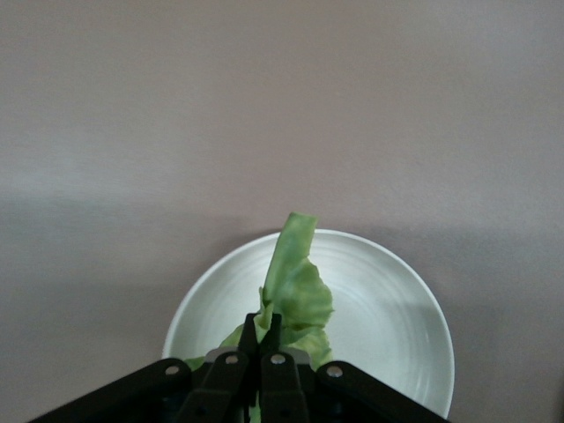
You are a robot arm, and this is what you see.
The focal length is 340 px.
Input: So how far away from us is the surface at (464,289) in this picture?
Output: About 10 in.
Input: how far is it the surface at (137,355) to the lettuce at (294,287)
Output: About 6 in.
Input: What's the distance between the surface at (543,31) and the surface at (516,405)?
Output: About 12 in.
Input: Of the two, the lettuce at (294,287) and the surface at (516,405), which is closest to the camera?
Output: The lettuce at (294,287).
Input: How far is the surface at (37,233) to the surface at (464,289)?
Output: About 13 in.
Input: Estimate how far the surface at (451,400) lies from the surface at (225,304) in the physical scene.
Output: About 7 in.
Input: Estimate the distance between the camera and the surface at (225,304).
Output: About 9 in.
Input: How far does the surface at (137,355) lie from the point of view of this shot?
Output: About 10 in.
